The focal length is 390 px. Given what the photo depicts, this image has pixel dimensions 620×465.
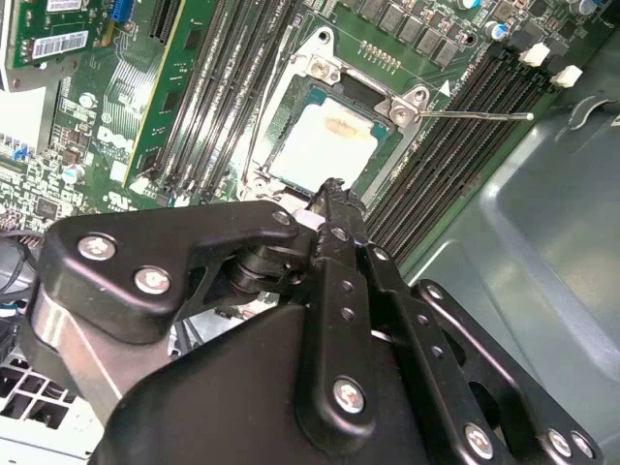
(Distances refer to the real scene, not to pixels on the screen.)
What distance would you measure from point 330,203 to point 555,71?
4.84 inches

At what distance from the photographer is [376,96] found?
193 millimetres

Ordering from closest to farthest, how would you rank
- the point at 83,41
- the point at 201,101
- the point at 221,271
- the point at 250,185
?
the point at 221,271 → the point at 83,41 → the point at 201,101 → the point at 250,185

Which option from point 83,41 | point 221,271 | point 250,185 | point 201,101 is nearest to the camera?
point 221,271

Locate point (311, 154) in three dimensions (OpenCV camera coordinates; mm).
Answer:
(2, -40, 203)

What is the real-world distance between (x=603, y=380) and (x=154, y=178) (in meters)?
0.215

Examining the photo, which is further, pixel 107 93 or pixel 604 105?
pixel 107 93

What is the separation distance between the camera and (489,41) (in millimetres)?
180

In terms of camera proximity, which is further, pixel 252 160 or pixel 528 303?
pixel 252 160

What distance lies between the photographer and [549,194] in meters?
0.181

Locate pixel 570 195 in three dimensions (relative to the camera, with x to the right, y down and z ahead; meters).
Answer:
(0.117, -0.016, 0.170)

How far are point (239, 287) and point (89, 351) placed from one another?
49mm

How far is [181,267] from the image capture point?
0.247ft

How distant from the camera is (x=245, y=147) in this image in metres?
0.208

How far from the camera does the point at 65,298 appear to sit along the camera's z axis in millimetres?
65

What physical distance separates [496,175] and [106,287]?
0.211m

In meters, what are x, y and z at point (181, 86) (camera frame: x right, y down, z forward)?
(-0.060, -0.069, 0.183)

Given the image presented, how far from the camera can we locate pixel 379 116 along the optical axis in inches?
7.74

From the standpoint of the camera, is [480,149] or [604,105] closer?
[604,105]

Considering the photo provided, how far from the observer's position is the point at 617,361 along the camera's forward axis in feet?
0.409

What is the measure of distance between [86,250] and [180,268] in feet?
0.054

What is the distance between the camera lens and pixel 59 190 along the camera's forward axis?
0.224 meters

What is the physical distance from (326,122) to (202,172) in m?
0.075
